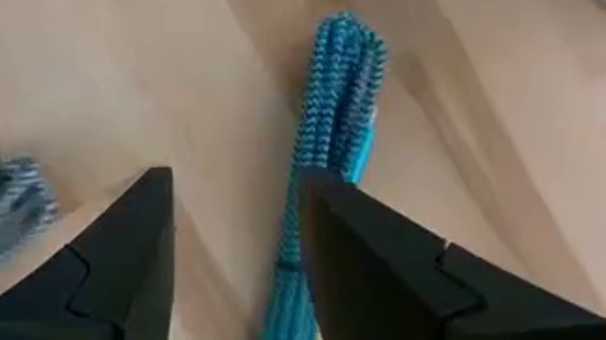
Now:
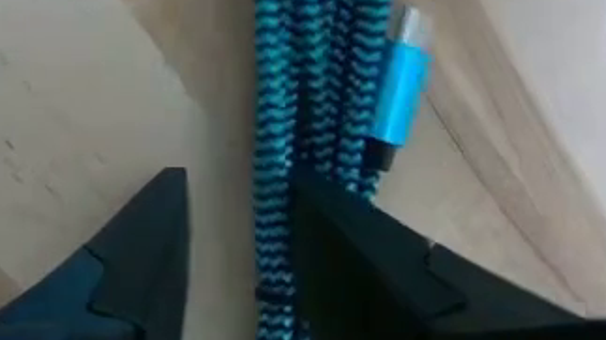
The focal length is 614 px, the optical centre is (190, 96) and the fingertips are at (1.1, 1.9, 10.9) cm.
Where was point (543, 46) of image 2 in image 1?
[519, 109]
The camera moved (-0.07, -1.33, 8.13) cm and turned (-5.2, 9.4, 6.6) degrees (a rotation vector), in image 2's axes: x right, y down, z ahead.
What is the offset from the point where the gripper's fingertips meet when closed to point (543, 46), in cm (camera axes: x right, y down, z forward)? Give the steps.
Same point in image 1: (519, 109)
Lens distortion: small
With the camera's turn undone = (519, 109) rotated by (5.2, -9.4, -6.6) degrees = (396, 24)
Parallax in x = 396 - 543 = -147 px
Pixels from centre = 396 - 190 = 206 px
Depth = (focal length * move right - pixels from centre * move ahead) / parallax = (614 * (-0.07) - 206 * 8.13) / (-147) = (-42.98 - 1674.78) / (-147) = -1717.76 / (-147) = 11.7 cm
Right of the camera = (x - centre x) * depth / focal length = (543 - 190) * 11.7 / 614 = 6.7 cm
Down from the camera = (y - centre y) * depth / focal length = (46 - 96) * 11.7 / 614 = -1.0 cm
From the fingertips = (right, down, depth) - fingertips = (6.7, -1.0, 11.7) - (1.1, 1.9, 10.9) = (5.6, -2.9, 0.8) cm
Would the fingertips close on that exact spot? no
